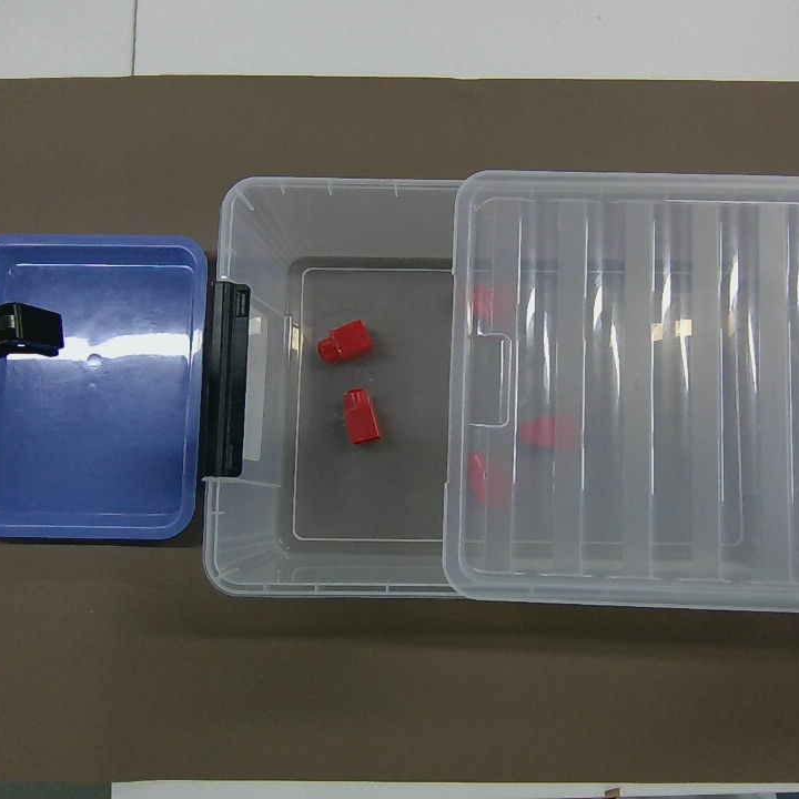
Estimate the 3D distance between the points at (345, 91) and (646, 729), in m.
0.79
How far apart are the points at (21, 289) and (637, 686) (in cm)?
82.1
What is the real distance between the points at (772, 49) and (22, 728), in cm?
114.4
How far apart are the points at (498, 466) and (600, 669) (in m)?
0.30
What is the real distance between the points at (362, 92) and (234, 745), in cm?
74.5
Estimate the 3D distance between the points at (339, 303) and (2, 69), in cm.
50.1
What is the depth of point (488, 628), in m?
0.83
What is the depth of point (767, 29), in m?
0.92
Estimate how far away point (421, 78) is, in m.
0.90
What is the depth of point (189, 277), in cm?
85.7
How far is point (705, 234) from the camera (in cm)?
69.8
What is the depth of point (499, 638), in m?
0.83
